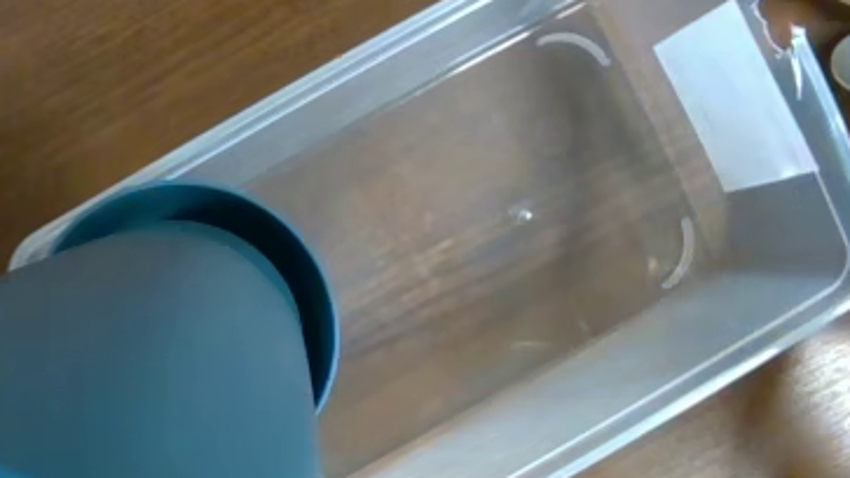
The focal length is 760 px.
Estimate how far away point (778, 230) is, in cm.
35.3
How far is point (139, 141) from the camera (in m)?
0.381
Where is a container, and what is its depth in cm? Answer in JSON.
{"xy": [558, 169], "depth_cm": 39.6}
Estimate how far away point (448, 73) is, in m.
0.388
